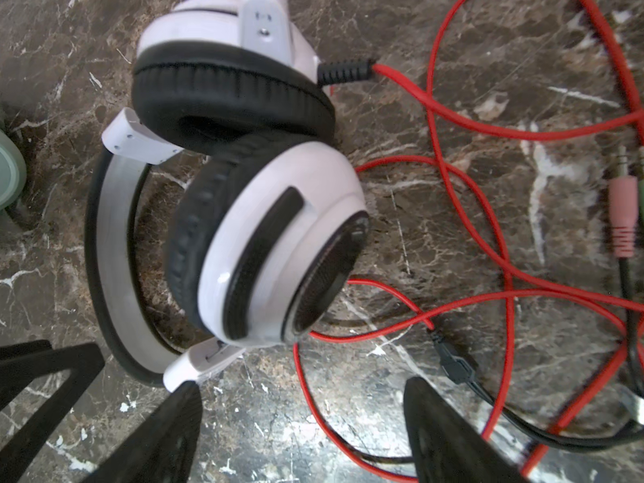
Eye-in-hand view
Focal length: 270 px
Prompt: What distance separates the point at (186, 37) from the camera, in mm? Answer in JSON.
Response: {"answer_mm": 100}

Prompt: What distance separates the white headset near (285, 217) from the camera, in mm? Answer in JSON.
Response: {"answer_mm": 92}

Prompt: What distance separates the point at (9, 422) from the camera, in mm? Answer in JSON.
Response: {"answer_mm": 279}

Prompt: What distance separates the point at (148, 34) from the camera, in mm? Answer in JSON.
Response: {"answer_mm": 107}

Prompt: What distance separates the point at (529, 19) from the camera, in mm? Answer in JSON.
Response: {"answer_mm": 152}

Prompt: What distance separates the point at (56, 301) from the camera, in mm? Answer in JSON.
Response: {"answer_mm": 262}

